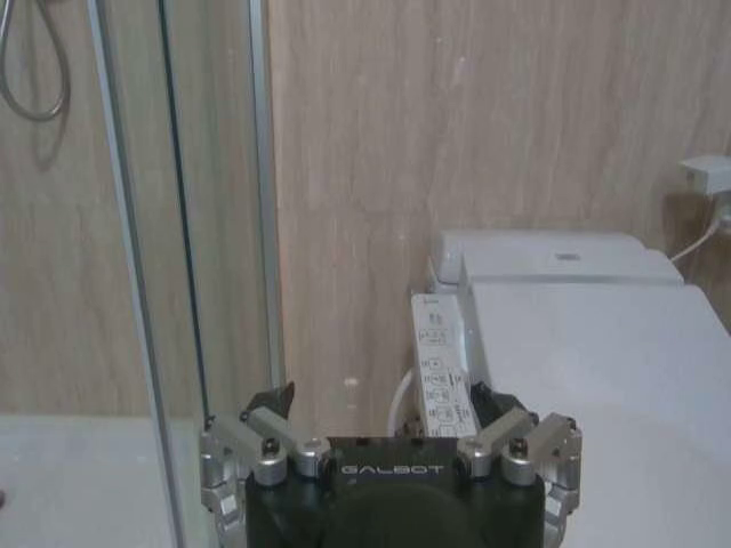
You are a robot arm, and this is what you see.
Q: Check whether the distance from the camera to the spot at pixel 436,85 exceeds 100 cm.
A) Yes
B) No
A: B
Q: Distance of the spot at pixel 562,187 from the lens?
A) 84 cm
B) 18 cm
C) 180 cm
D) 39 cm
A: A
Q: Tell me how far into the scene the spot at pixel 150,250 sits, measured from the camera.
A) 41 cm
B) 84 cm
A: A
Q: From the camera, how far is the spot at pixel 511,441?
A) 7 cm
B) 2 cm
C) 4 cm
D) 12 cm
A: D
